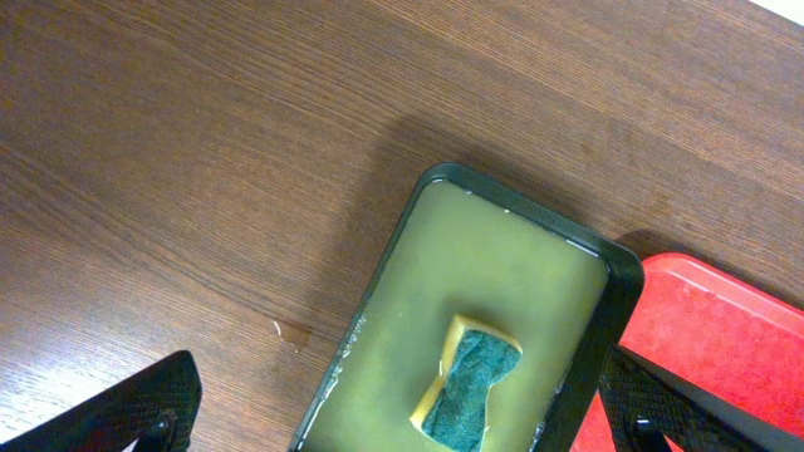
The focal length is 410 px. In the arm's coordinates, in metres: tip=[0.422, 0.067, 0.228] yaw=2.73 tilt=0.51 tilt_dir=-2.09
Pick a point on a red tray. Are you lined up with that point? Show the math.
Red tray: pixel (710, 328)
Going straight down, the gripper lands at: (384, 283)
Gap right in the picture ≈ 0.279 m
Gap up in the picture ≈ -0.039 m
Picture right, in the arm's axes = (cos(yaw), sin(yaw)) = (cos(2.73), sin(2.73)) = (-0.916, 0.400)
Picture up, in the arm's axes = (-sin(yaw), cos(yaw)) = (-0.400, -0.916)
Move = gap right × picture right + gap up × picture up = 0.279 × (-0.916, 0.400) + (-0.039) × (-0.400, -0.916) = (-0.240, 0.147) m
Target = tip + move = (0.422, 0.067) + (-0.240, 0.147) = (0.182, 0.214) m
Length of the move = √((-0.240)² + 0.147²) = 0.281 m
Lined up (within 0.02 m)? 0.281 ≥ 0.02, so no
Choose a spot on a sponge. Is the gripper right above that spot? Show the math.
Sponge: pixel (481, 355)
Going straight down, the gripper lands at: (384, 283)
Gap right in the picture ≈ 0.072 m
Gap up in the picture ≈ -0.053 m
Picture right, in the arm's axes = (cos(yaw), sin(yaw)) = (cos(2.73), sin(2.73)) = (-0.916, 0.400)
Picture up, in the arm's axes = (-sin(yaw), cos(yaw)) = (-0.400, -0.916)
Move = gap right × picture right + gap up × picture up = 0.072 × (-0.916, 0.400) + (-0.053) × (-0.400, -0.916) = (-0.045, 0.077) m
Target = tip + move = (0.422, 0.067) + (-0.045, 0.077) = (0.377, 0.144) m
Length of the move = √((-0.045)² + 0.077²) = 0.089 m
Lined up (within 0.02 m)? 0.089 ≥ 0.02, so no
